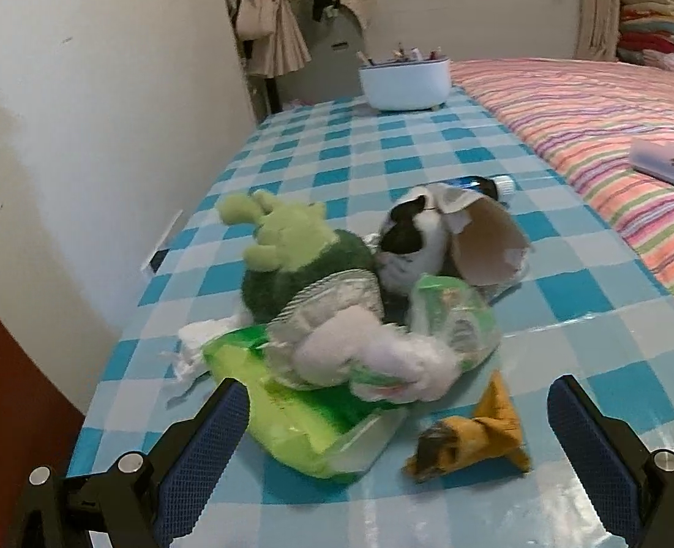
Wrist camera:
Operator: Checking: how far is the surface at column 629, row 68 from my camera right now? Answer in a sentence.
Robot: That's 108.9 cm.
Operator: Looking at this photo, what's the depth of the surface at column 620, row 243? Answer in a sentence.
Robot: The depth is 30.7 cm.
Operator: Depth comparison between the surface at column 606, row 490 and the surface at column 157, row 297: which is farther? Answer in a sentence.
Robot: The surface at column 157, row 297 is further.
Operator: Depth-wise, which is further back, the surface at column 438, row 38 or the surface at column 157, row 266? Tell me briefly.
Robot: the surface at column 438, row 38
Operator: distance between the surface at column 319, row 530 and the surface at column 157, row 266? Answer in a sentence.
Robot: That's roughly 71.1 cm.
Operator: Give me the range from the camera to the surface at column 319, row 530. Tell me briefly.
Robot: 18.4 cm.
